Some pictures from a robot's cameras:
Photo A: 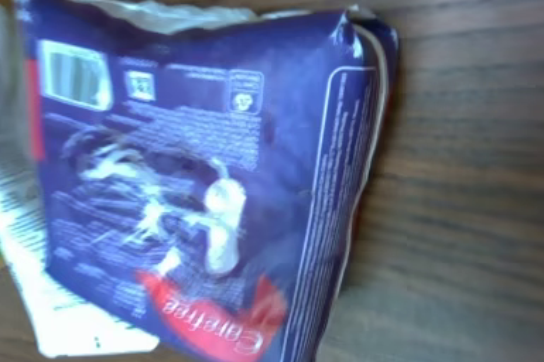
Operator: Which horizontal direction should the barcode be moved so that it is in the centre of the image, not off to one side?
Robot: Right
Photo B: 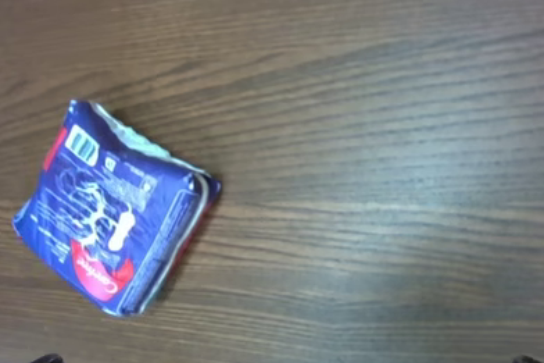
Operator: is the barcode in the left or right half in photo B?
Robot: Left
